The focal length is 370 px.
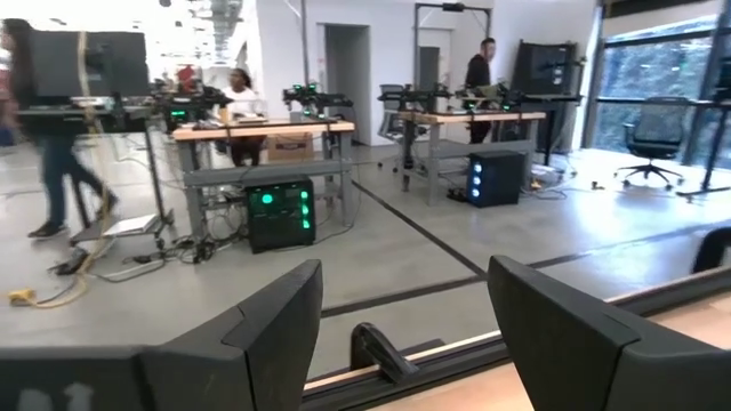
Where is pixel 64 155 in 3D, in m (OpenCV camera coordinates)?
(-2.157, -0.378, 2.590)

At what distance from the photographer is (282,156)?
2.959 m

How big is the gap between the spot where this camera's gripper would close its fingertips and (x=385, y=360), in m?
0.242

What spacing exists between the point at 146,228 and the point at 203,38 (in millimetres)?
2715

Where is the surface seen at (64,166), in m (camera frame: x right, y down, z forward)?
(-2.253, -0.319, 2.704)

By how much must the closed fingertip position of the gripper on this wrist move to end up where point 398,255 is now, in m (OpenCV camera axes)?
(0.185, 0.294, 2.416)

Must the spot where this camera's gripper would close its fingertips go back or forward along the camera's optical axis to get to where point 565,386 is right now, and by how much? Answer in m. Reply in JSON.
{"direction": "back", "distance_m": 0.038}

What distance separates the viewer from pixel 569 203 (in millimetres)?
3479

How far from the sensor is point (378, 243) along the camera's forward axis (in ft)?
8.910

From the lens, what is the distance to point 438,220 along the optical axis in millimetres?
3119

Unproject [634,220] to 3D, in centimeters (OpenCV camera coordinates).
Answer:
(220.1, 9.7, 304.3)

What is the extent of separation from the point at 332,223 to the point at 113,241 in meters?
1.675

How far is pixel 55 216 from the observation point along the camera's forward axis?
280.8cm

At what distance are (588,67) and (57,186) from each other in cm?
611.4

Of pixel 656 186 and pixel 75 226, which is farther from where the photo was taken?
pixel 656 186

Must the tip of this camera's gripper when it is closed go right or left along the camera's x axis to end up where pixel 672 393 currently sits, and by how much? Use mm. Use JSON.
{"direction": "right", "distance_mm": 30}

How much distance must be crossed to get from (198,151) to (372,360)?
8.322 ft

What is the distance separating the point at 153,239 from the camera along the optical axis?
285.0 cm

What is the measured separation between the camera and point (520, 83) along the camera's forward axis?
3.650 meters

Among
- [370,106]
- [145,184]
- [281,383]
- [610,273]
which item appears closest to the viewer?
[281,383]

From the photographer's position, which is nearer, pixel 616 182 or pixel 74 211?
pixel 74 211

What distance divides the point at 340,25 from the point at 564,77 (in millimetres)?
3575

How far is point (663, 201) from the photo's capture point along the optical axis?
348.9 cm

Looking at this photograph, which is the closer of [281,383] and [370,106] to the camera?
[281,383]

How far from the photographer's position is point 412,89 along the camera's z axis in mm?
3501

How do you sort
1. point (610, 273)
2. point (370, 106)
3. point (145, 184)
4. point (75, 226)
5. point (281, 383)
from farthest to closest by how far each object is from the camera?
point (370, 106)
point (145, 184)
point (75, 226)
point (610, 273)
point (281, 383)

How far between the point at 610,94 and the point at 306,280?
19.944 ft
